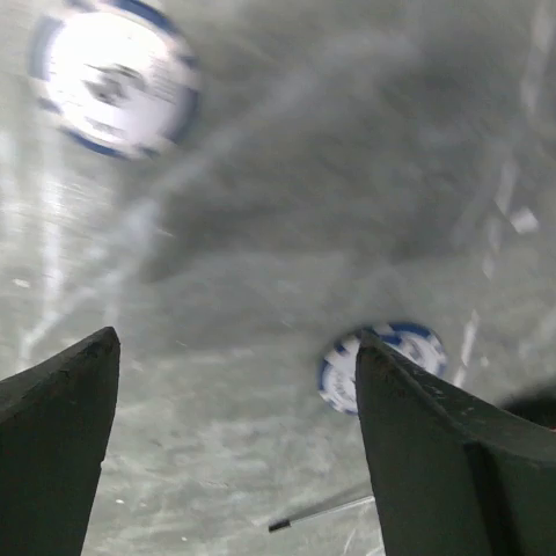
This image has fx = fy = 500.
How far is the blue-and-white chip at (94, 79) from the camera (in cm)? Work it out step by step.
Physical size ≈ 4.4 cm
Opposite edges: (33, 79), (199, 79)
Apparent size = 199 - 33 = 166 px
Distance = focal length × physical size / apparent size = 500 × 4.4 / 166 = 13.3 cm
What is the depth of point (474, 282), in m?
0.171
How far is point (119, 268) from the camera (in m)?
0.163
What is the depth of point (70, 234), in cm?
15.6
